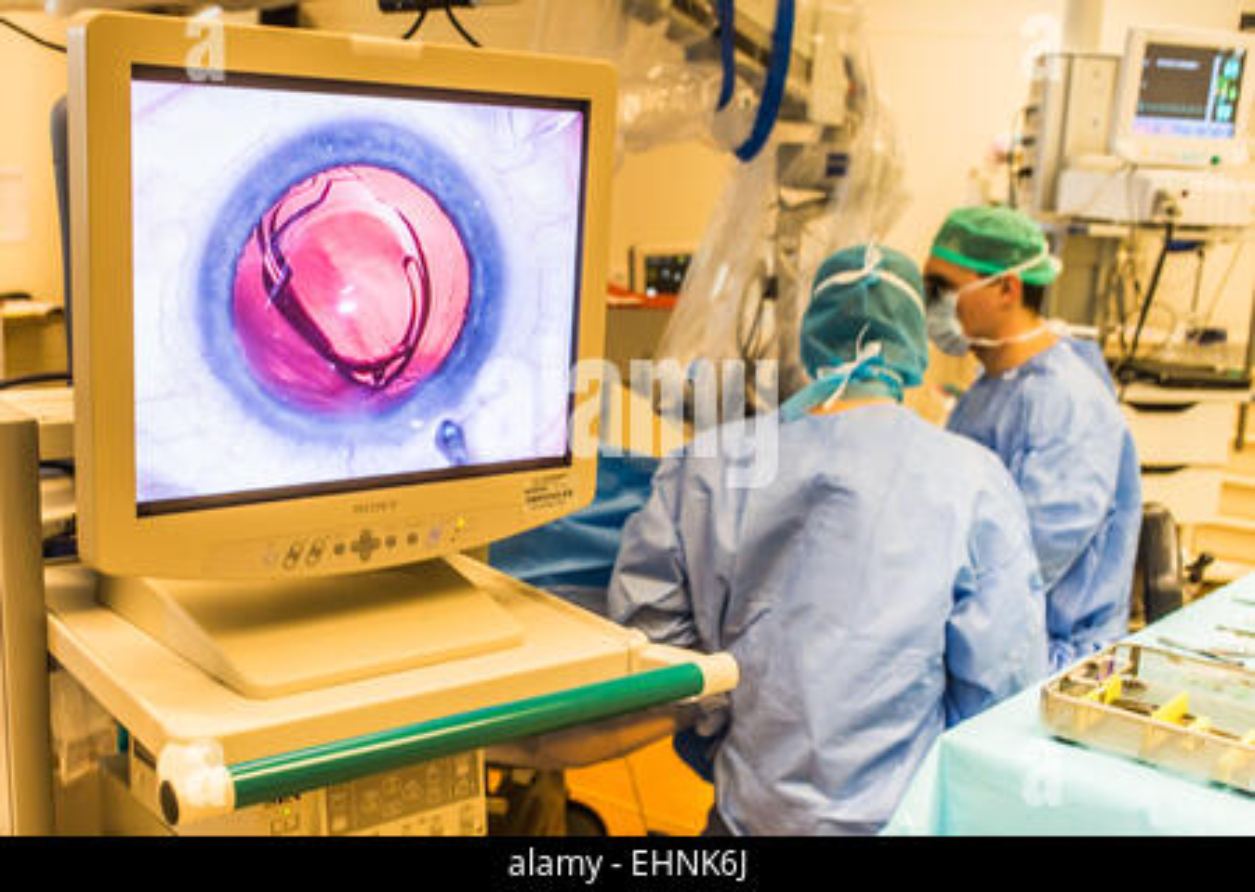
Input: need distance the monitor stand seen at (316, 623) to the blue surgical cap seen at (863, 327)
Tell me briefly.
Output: Estimated: 101 centimeters.
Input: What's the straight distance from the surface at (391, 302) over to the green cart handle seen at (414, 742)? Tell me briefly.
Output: Best guess: 37 centimeters.
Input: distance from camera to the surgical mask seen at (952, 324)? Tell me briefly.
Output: 314 centimeters or so.
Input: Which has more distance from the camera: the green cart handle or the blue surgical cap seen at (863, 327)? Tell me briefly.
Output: The blue surgical cap, I'd say.
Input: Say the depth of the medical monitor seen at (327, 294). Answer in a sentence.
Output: I'd estimate 155 centimeters.
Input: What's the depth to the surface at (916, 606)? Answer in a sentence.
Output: That's 218 centimeters.
